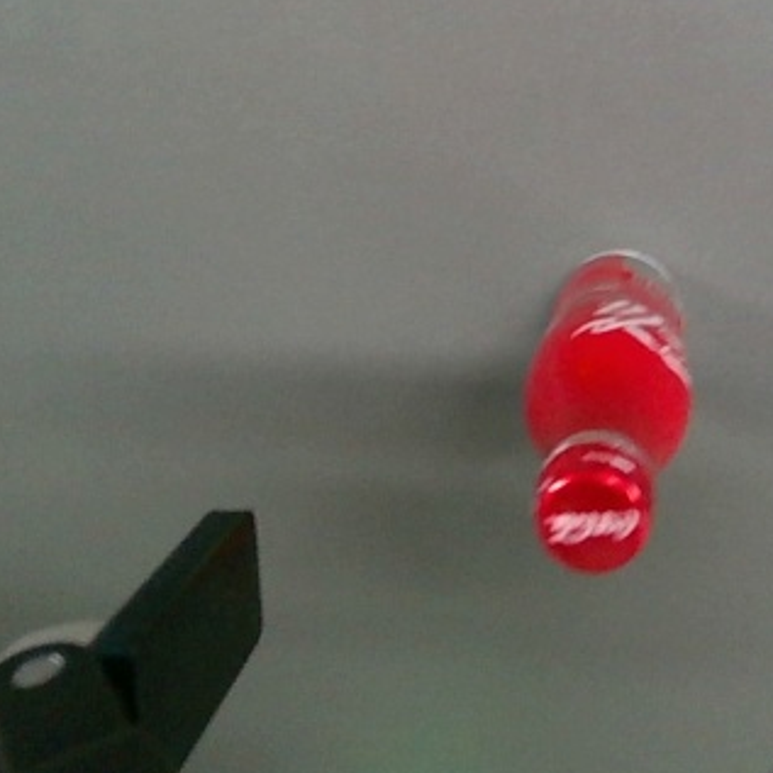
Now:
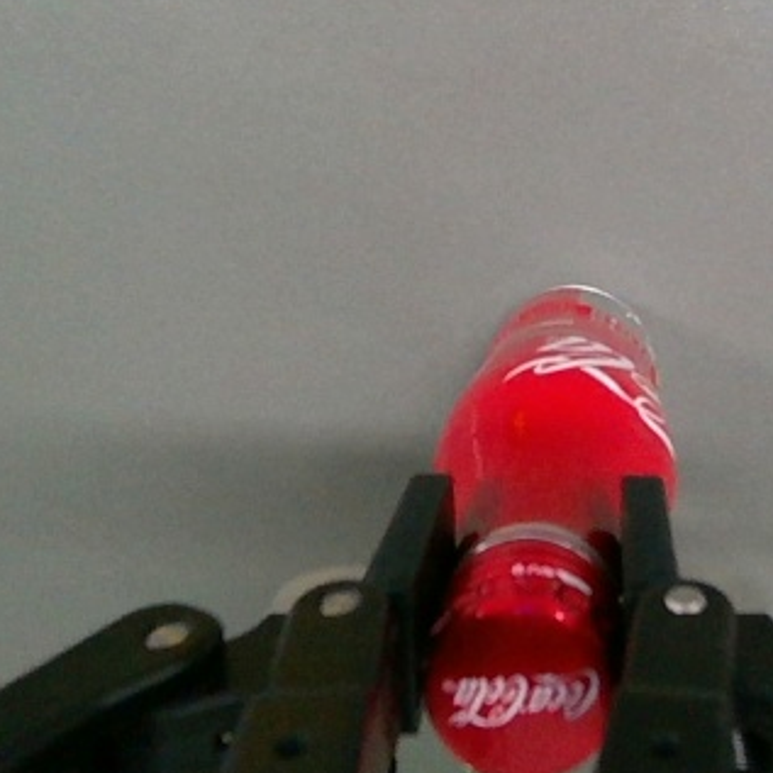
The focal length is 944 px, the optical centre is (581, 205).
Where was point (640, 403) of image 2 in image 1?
[666, 351]
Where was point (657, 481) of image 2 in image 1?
[687, 396]
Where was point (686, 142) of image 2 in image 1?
[706, 140]
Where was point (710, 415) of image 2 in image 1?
[726, 351]
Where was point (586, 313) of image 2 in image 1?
[628, 278]
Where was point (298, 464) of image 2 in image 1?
[407, 391]
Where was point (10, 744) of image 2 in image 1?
on the gripper
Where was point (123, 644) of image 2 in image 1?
on the gripper
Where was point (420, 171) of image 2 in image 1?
[498, 165]
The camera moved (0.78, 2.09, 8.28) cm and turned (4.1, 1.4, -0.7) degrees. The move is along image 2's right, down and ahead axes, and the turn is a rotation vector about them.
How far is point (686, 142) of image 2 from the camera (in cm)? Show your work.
In image 1: (706, 140)
Lens distortion: small
With the camera's turn undone = (706, 140) rotated by (-4.1, -1.4, 0.7) degrees = (683, 209)
Disparity in y = 209 - 142 = 67 px
Pixels from centre = 209 - 205 = 4 px
Depth = (focal length * move down - pixels from centre * move ahead) / disparity = (944 * 2.09 - 4 * 8.28) / 67 = (1972.96 - 33.12) / 67 = 1939.84 / 67 = 29.0 cm
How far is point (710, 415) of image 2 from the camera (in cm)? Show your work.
In image 1: (726, 351)
Lens distortion: small
With the camera's turn undone = (726, 351) rotated by (-4.1, -1.4, 0.7) degrees = (702, 422)
Disparity in x = 702 - 710 = -8 px, too small to triangulate
Depth by eye ~ 30.1 cm
